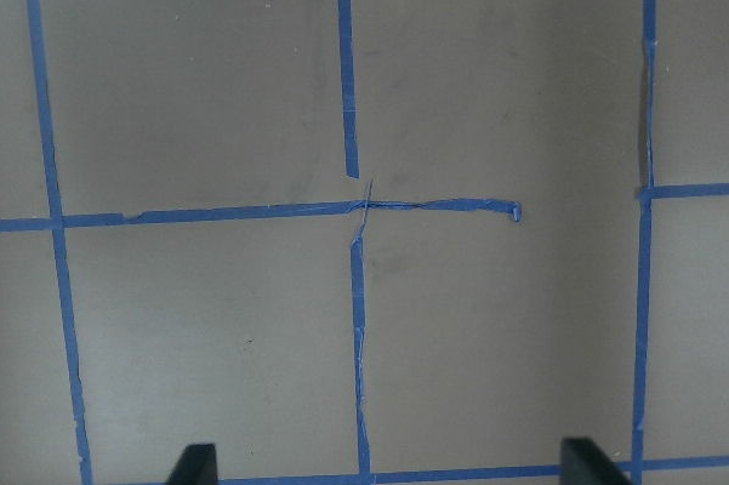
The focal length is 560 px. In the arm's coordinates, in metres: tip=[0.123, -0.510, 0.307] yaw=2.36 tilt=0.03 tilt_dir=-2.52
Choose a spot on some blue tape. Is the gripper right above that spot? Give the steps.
Blue tape: pixel (353, 170)
Where the gripper would land: (359, 291)
Error right in the image: about -0.004 m
Error up in the image: about 0.100 m
Image right, in the arm's axes = (cos(yaw), sin(yaw)) = (cos(2.36), sin(2.36)) = (-0.710, 0.704)
Image up, in the arm's axes = (-sin(yaw), cos(yaw)) = (-0.704, -0.710)
Move = error right * image right + error up * image up = -0.004 * (-0.710, 0.704) + 0.100 * (-0.704, -0.710) = (-0.068, -0.074) m
Target = tip + move = (0.123, -0.510) + (-0.068, -0.074) = (0.055, -0.584) m
Distance to move = sqrt((-0.068)^2 + (-0.074)^2) = 0.100 m
Lined up (within 0.02 m)? 0.100 >= 0.02, so no
